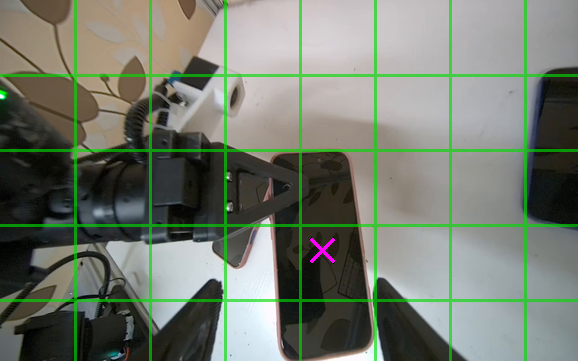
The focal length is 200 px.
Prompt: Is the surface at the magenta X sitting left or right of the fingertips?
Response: right

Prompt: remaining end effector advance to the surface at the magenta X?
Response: 5.7 centimeters

